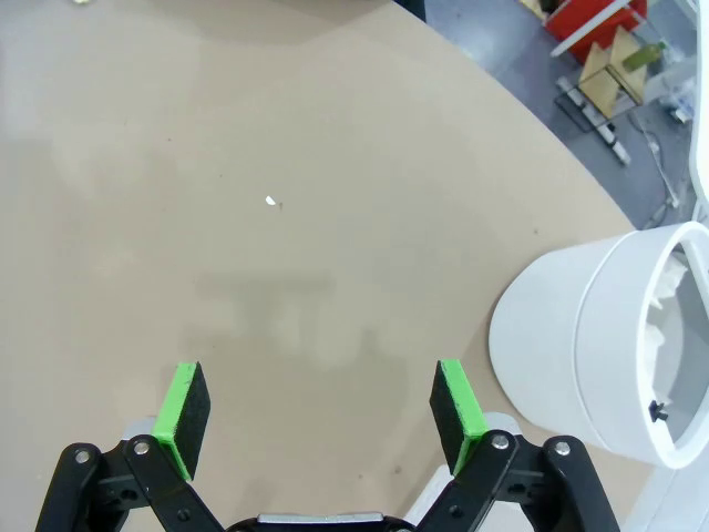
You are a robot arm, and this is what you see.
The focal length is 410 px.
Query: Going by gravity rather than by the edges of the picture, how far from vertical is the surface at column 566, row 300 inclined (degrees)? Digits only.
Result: 2
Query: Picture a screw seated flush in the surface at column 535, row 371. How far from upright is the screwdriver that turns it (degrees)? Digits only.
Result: 88
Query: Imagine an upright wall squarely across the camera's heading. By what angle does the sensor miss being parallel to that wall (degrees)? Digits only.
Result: 75
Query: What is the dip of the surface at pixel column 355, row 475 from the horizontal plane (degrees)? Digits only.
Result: 0
